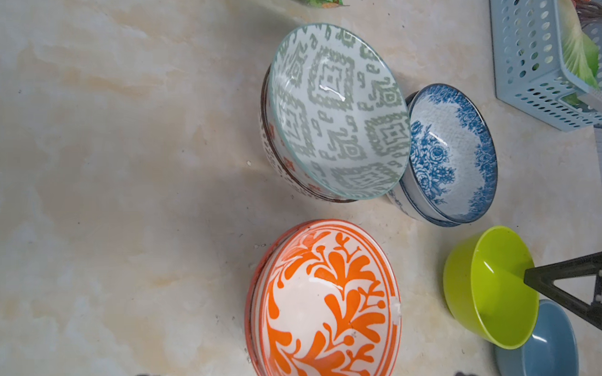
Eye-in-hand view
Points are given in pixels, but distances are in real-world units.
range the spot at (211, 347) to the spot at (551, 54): 0.49 meters.
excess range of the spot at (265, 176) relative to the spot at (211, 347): 0.04 meters.
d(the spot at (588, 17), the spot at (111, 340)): 0.73 meters.
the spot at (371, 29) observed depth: 0.34 meters.
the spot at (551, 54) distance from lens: 0.40 meters.
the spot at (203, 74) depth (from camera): 0.25 meters.
